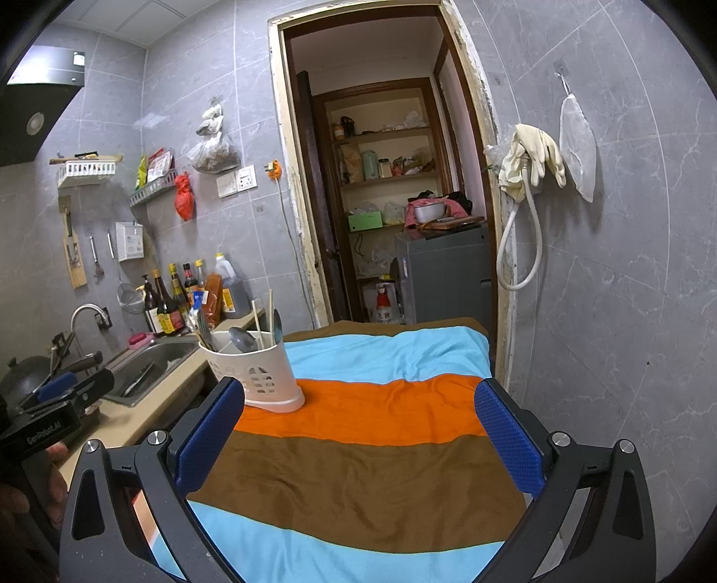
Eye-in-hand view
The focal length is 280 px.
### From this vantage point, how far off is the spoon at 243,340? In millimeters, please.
423 millimeters

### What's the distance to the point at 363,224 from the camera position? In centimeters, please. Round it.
207 centimeters

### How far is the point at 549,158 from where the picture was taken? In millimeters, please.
543 millimeters

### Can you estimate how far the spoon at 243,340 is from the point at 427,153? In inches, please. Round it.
85 inches

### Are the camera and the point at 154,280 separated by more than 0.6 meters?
yep

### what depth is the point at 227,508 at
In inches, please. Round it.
10 inches

